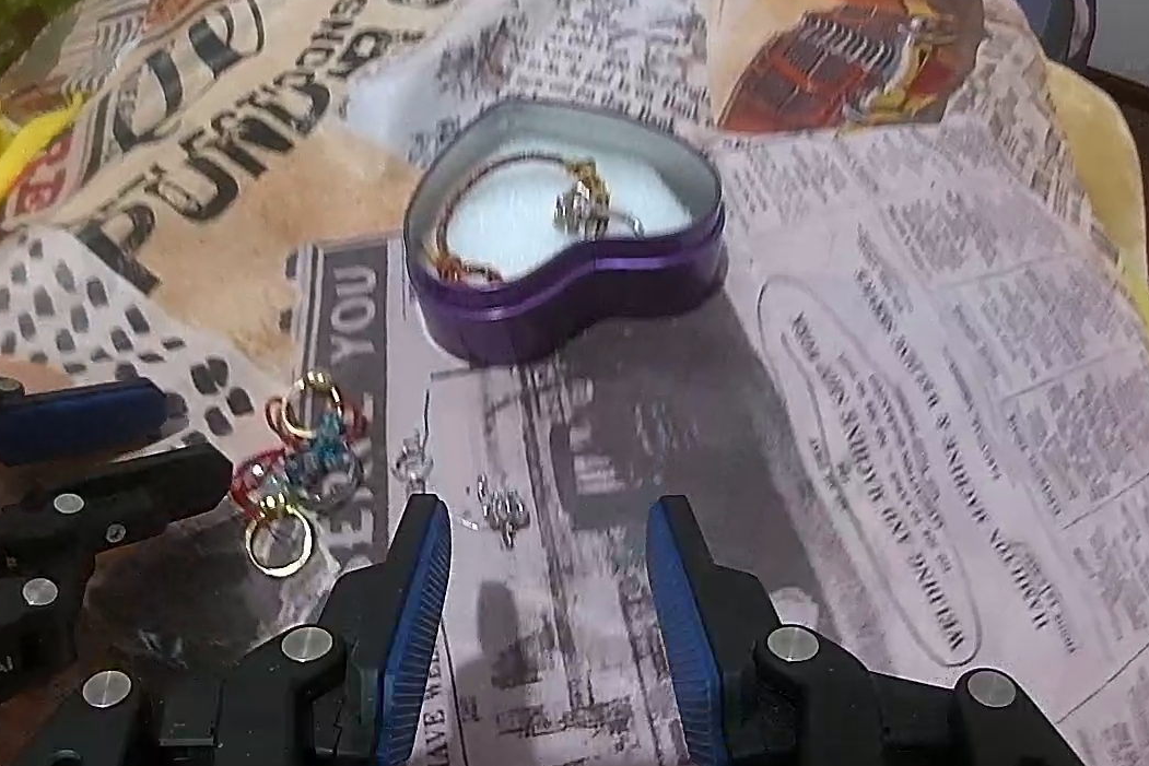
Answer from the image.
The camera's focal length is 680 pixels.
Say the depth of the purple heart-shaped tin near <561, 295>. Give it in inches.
7.7 in
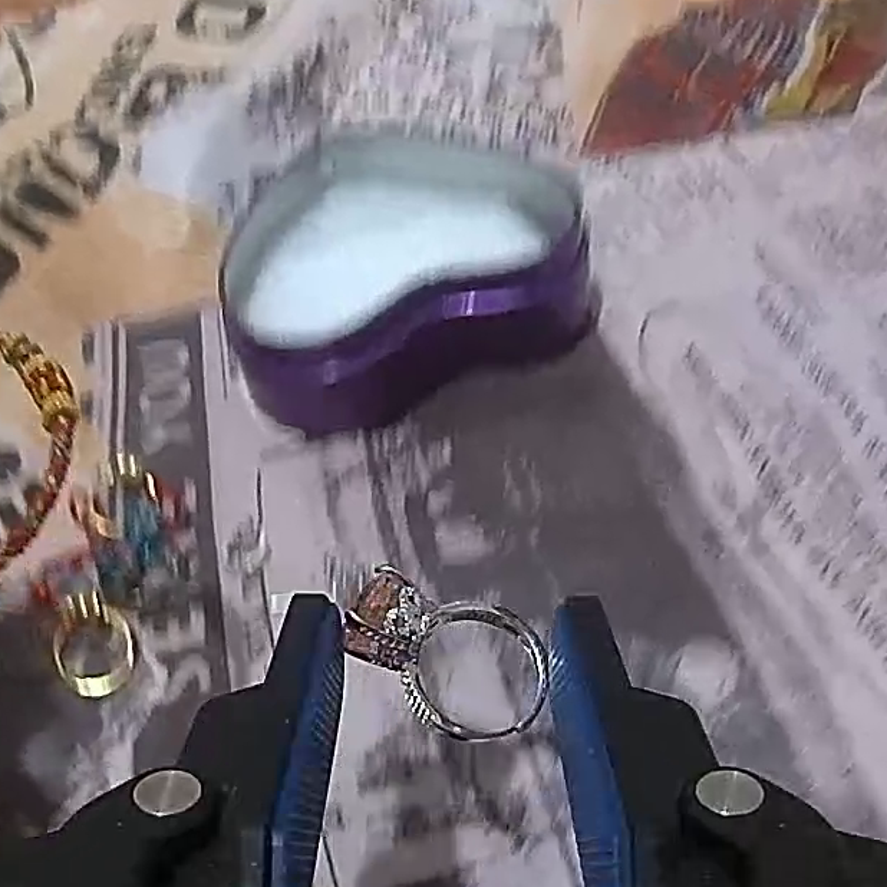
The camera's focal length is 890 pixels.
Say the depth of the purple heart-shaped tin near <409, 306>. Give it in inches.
8.6 in
